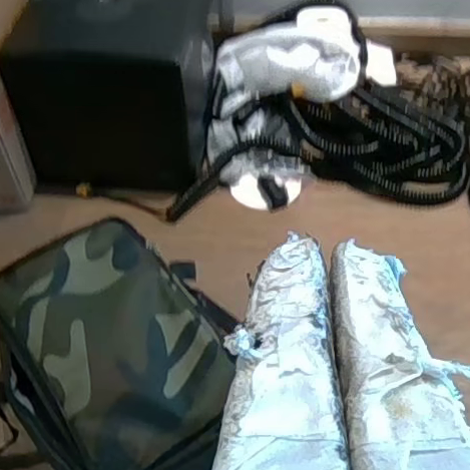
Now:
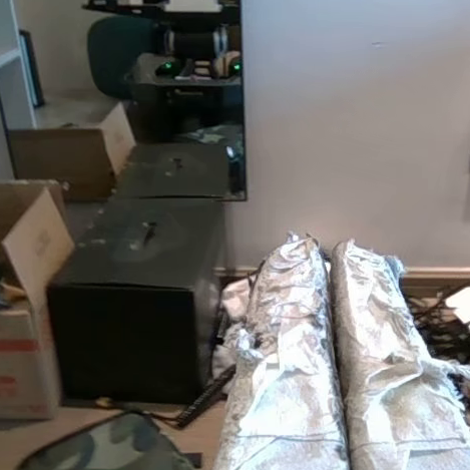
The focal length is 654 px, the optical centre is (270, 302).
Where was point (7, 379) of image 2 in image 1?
out of view
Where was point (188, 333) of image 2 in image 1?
[176, 111]
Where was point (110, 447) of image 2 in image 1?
[87, 265]
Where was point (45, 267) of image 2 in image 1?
out of view
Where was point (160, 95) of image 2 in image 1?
out of view
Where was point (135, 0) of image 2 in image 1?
out of view
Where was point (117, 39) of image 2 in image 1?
out of view
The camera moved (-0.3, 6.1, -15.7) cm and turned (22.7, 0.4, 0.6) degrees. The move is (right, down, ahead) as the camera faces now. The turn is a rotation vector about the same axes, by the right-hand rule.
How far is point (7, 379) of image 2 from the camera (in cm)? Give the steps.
In image 1: out of view, so can't triangulate
Depth ~ 111.5 cm
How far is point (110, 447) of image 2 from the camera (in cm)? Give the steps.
In image 1: (87, 265)
Lens distortion: small
With the camera's turn undone = (87, 265) rotated by (-22.7, -0.4, -0.6) degrees = (72, 535)
Shift in y = 535 - 447 = 88 px
Pixels from centre = 535 - 302 = 233 px
Depth = (focal length * move down - pixels from centre * move ahead) / shift = (654 * 6.1 - 233 * (-15.7)) / 88 = (3989.4 - (-3658.1)) / 88 = 7647.5 / 88 = 86.9 cm
